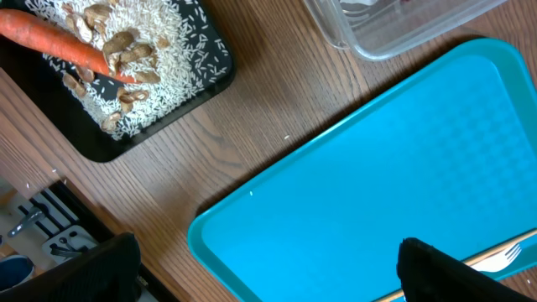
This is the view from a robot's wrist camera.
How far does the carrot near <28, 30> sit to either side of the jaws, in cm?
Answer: 21.8 centimetres to the left.
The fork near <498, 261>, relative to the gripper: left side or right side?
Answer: Right, as far as I can tell.
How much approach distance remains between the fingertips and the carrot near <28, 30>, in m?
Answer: Around 0.197 metres forward.
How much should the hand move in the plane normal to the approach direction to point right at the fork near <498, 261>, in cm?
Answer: You'd move 29.8 centimetres to the right and 20.9 centimetres down.
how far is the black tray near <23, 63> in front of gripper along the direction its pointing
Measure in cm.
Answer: Looks like 21.3 centimetres.
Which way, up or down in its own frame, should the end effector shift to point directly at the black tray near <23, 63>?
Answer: Shift up.
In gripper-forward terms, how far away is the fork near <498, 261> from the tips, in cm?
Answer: Approx. 18.2 centimetres.
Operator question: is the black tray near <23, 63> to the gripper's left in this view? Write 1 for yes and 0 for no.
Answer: 1
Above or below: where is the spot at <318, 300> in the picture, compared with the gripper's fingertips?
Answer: The spot at <318, 300> appears below the gripper's fingertips in the picture.
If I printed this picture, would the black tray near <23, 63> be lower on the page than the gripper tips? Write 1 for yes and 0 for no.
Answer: 0.
